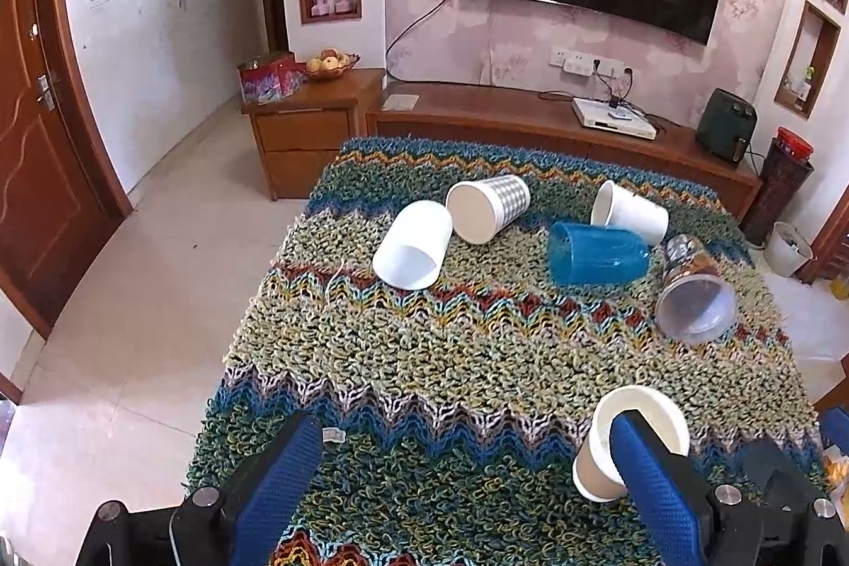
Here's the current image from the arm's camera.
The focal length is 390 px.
The shaggy zigzag-striped knitted cover at (441, 539) lies at a distance from the white cup at (410, 253) of about 25 cm.
The white cup at (410, 253) is roughly 6 cm across.
In the real world, the longest dimension of the white cup at (410, 253) is about 10 cm.
